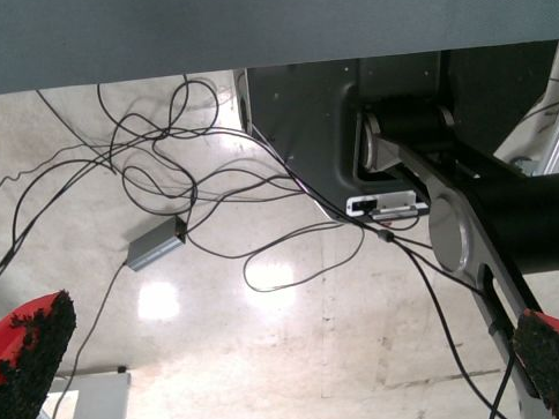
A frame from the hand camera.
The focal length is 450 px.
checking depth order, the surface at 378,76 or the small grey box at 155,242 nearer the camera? The surface at 378,76
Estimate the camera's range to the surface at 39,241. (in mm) Approx. 1418 mm
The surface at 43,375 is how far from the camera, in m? Approx. 0.078 m
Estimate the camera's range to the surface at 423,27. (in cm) Approx. 23.2 cm
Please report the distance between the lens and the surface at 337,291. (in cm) Approx. 177.7 cm
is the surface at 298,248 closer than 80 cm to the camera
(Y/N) N
